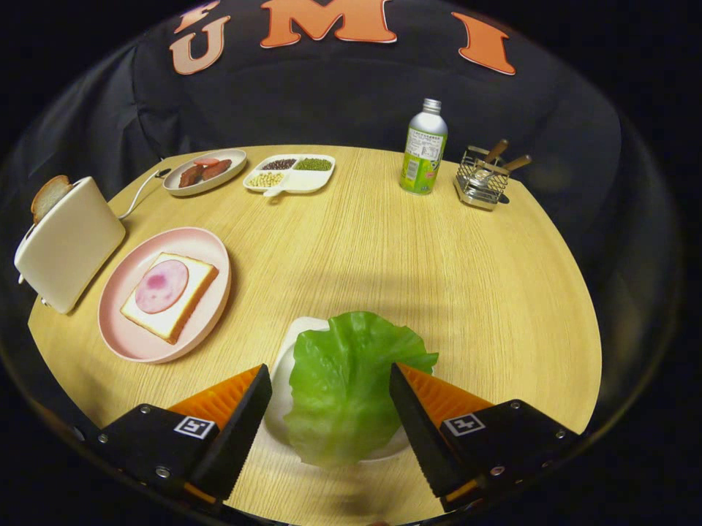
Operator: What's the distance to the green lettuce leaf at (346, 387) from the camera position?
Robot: 13.5 cm.
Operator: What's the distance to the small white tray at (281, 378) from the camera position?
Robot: 16.4 cm.
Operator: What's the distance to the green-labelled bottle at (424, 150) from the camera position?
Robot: 32.8 cm.
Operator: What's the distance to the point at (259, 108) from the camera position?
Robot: 58.0 cm.
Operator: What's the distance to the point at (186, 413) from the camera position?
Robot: 6.4 cm.
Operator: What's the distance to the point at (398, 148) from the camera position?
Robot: 61.8 cm.
